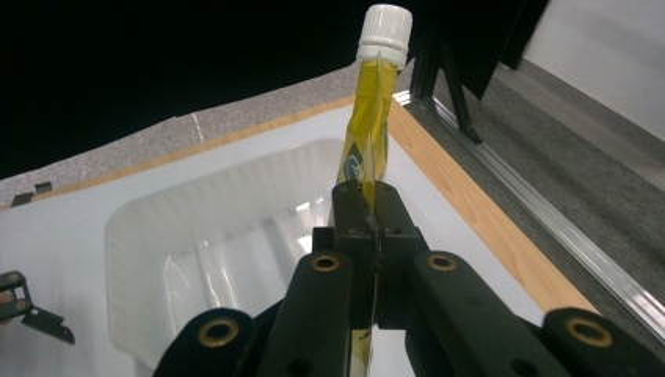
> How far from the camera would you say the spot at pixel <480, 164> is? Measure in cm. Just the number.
131.8
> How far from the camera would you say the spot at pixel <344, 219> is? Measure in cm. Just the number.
8.8
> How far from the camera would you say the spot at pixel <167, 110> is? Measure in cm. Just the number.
126.3
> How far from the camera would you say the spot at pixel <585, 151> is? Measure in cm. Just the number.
134.2
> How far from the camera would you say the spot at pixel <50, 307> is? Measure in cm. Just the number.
34.5
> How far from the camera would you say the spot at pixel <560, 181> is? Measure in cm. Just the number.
125.4
